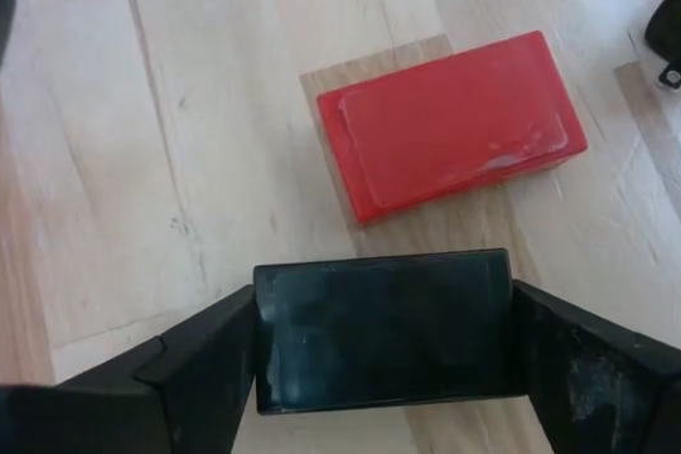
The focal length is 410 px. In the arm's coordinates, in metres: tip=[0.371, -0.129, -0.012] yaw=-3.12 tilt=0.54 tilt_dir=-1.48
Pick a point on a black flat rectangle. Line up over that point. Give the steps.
Black flat rectangle: at (378, 329)
Where the gripper would land: (387, 302)
Error right in the picture ≈ -0.002 m
Error up in the picture ≈ -0.006 m
Picture right, in the arm's axes = (cos(yaw), sin(yaw)) = (cos(-3.12), sin(-3.12)) = (-1.000, -0.022)
Picture up, in the arm's axes = (-sin(yaw), cos(yaw)) = (0.022, -1.000)
Move = error right × picture right + error up × picture up = -0.002 × (-1.000, -0.022) + (-0.006) × (0.022, -1.000) = (0.002, 0.006) m
Target = tip + move = (0.371, -0.129) + (0.002, 0.006) = (0.373, -0.123) m
Distance to move = √(0.002² + 0.006²) = 0.006 m
Lined up already (within 0.02 m)? 0.006 < 0.02, so yes
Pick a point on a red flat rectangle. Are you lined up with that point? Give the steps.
Red flat rectangle: at (454, 125)
Where the gripper would land: (387, 302)
Error right in the picture ≈ 0.017 m
Error up in the picture ≈ 0.043 m
Picture right, in the arm's axes = (cos(yaw), sin(yaw)) = (cos(-3.12), sin(-3.12)) = (-1.000, -0.022)
Picture up, in the arm's axes = (-sin(yaw), cos(yaw)) = (0.022, -1.000)
Move = error right × picture right + error up × picture up = 0.017 × (-1.000, -0.022) + 0.043 × (0.022, -1.000) = (-0.016, -0.043) m
Target = tip + move = (0.371, -0.129) + (-0.016, -0.043) = (0.355, -0.172) m
Distance to move = √((-0.016)² + (-0.043)²) = 0.046 m
Lined up (within 0.02 m)? 0.046 ≥ 0.02, so no
